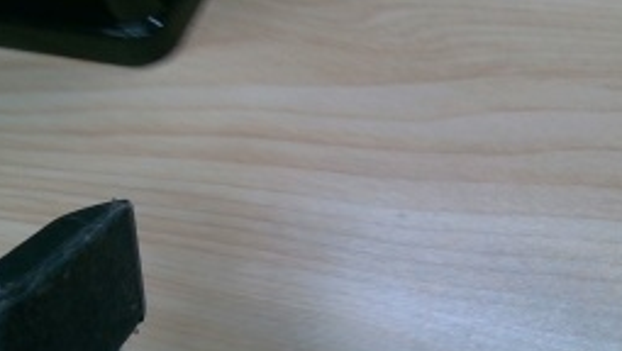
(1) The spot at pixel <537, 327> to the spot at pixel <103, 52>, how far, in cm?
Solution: 15.5 centimeters or so.
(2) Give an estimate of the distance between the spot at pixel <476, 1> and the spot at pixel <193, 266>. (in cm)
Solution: Straight line: 13.8 centimeters.
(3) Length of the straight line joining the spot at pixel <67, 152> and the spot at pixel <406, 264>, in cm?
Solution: About 10.5 centimeters apart.
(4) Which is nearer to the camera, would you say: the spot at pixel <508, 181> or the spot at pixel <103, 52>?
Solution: The spot at pixel <508, 181> is closer to the camera.
